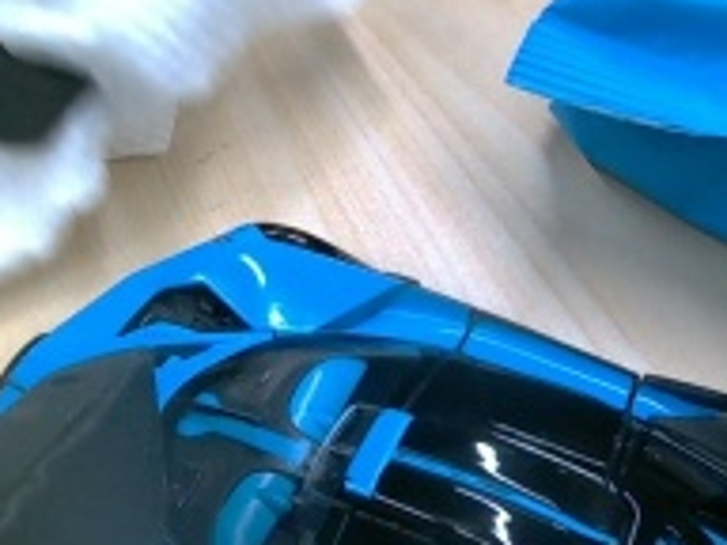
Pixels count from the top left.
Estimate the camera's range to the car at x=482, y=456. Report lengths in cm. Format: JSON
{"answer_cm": 9.1}
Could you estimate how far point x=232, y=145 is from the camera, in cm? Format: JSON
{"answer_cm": 17.8}
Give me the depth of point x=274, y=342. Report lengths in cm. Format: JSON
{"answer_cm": 11.8}
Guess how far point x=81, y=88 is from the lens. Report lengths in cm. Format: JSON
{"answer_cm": 14.7}
